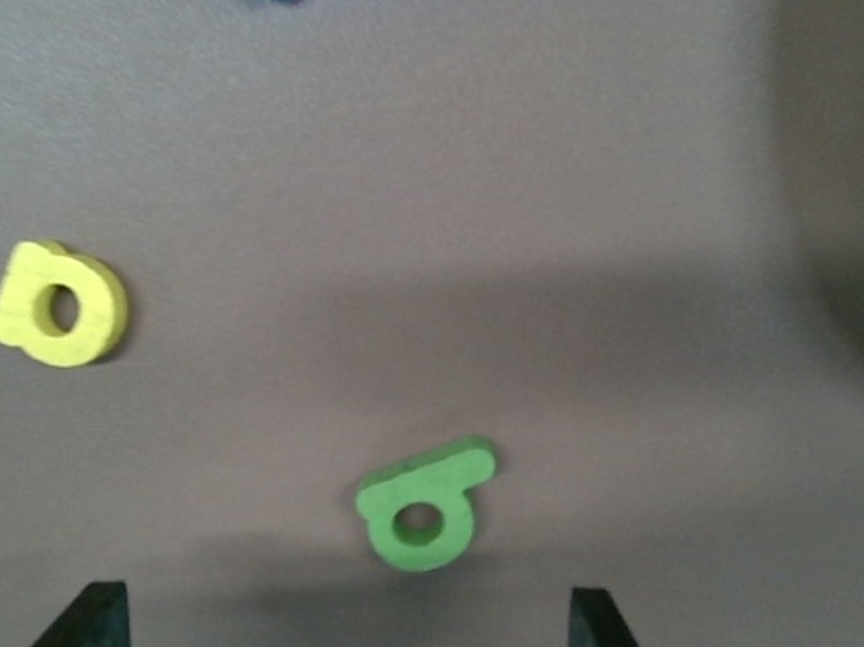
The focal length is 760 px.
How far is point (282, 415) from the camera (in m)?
0.173
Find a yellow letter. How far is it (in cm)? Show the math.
Pixel: (42, 268)
Opposite edges: (2, 282), (122, 333)
Span in pixels = √((122 - 2)² + (333 - 282)²) = 130 px
True span ≈ 2.7 cm
Distance from the camera = focal length × true span / span in pixels = 760 × 2.7 / 130 = 15.8 cm
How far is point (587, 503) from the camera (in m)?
0.175
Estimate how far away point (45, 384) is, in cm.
17.2
